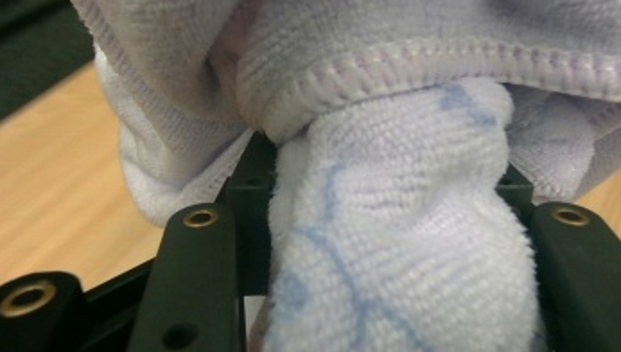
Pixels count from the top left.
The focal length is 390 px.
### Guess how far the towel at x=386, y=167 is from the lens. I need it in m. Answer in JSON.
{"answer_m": 0.063}

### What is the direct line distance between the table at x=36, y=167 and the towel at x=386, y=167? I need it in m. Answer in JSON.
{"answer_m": 0.349}

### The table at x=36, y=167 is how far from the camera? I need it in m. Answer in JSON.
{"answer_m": 0.324}

